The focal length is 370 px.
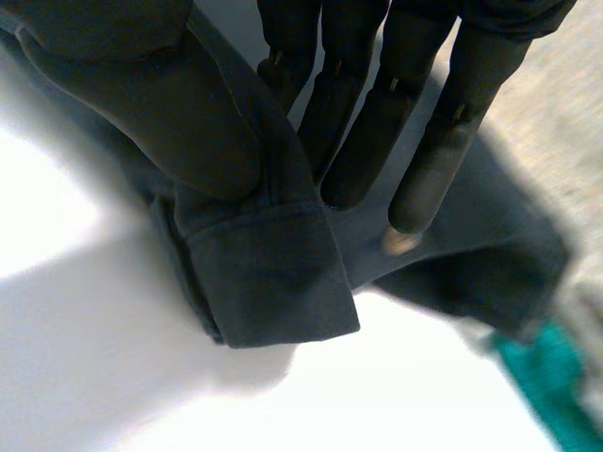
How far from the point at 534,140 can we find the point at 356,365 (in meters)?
0.530

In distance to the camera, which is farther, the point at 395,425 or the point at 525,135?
the point at 525,135

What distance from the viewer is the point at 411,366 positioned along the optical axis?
22.1 centimetres

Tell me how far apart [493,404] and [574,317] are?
116mm

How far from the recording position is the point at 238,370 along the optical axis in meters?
0.154

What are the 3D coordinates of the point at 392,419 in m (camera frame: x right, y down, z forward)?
(0.047, 0.099, 0.186)

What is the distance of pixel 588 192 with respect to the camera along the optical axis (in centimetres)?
54.2

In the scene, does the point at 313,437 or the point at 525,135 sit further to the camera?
the point at 525,135

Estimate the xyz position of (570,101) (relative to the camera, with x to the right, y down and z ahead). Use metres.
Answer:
(0.388, -0.174, 0.524)

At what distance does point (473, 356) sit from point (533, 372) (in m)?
0.045

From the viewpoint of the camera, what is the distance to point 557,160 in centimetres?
55.0

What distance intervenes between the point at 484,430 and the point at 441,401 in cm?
4.0

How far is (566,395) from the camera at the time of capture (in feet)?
0.827

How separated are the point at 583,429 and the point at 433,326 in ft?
0.368

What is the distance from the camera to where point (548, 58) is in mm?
524

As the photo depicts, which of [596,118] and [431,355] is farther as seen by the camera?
[596,118]

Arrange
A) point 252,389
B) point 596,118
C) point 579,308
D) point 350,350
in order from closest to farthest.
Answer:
point 252,389 < point 350,350 < point 579,308 < point 596,118

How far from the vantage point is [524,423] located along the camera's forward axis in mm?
259

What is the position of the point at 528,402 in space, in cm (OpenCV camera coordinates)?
(16.8, 13.1, 26.8)

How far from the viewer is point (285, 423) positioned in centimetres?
15.2

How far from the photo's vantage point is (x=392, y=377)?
0.672ft

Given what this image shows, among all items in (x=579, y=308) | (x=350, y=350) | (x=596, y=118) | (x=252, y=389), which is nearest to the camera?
(x=252, y=389)

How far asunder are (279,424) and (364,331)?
0.079 metres
